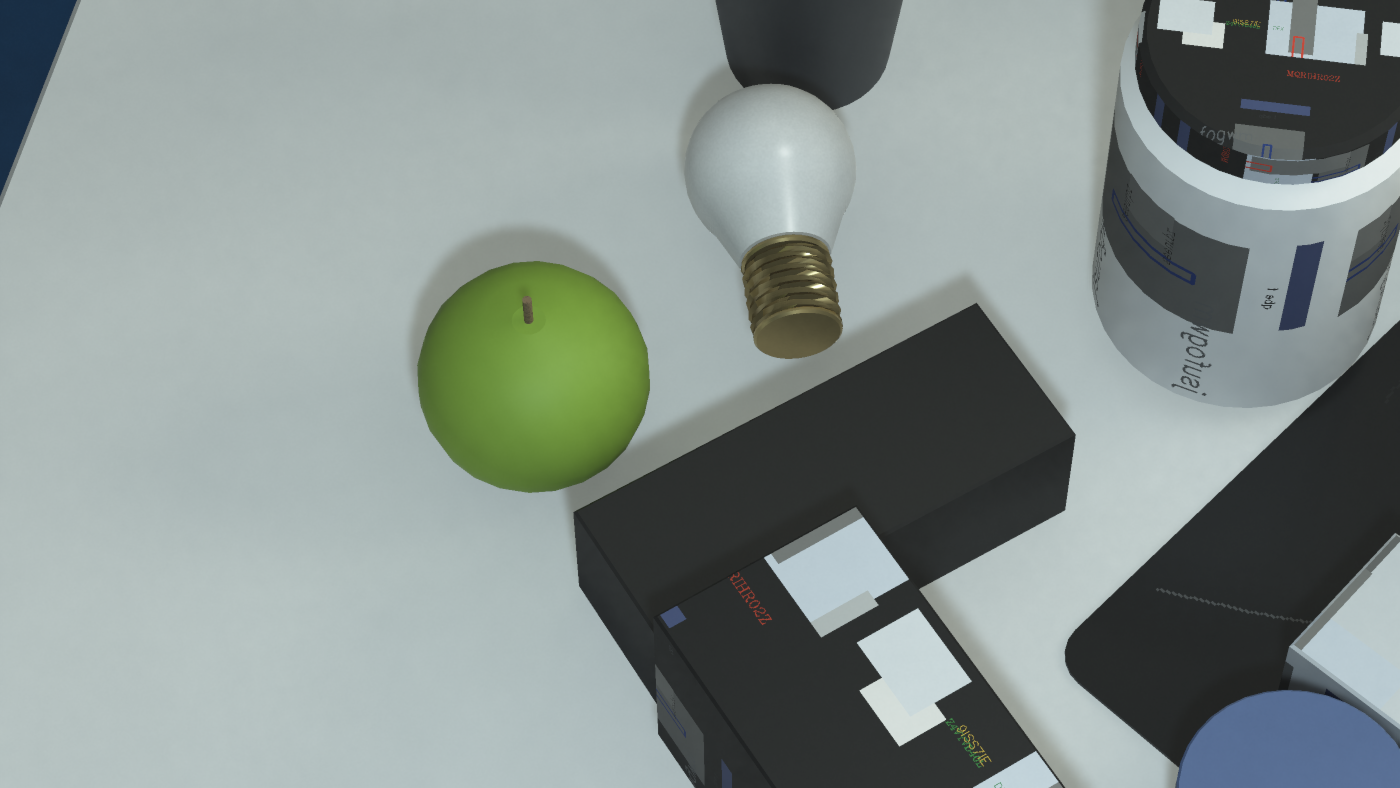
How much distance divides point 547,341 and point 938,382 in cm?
10.6

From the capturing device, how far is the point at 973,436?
41.09 inches

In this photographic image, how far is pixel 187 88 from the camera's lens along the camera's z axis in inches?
45.58

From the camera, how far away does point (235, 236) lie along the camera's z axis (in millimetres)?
1131

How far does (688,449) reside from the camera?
1092 mm

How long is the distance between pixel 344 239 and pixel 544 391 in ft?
0.38

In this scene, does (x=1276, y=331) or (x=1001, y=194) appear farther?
(x=1001, y=194)

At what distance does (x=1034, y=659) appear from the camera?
1057mm

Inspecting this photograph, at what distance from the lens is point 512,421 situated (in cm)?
104.2

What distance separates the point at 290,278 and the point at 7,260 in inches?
3.23

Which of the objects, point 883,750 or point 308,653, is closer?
point 883,750

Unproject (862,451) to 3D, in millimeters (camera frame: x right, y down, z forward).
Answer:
(43, 15, 1042)

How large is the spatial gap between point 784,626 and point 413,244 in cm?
20.4

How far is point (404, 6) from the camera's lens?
3.847ft

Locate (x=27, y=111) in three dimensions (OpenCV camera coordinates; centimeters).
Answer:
(-36.3, -15.3, 211.7)

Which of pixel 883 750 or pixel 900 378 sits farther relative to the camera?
pixel 900 378

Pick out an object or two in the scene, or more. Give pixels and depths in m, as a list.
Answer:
- block (834,447): 1.042 m

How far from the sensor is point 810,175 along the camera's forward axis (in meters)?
1.09
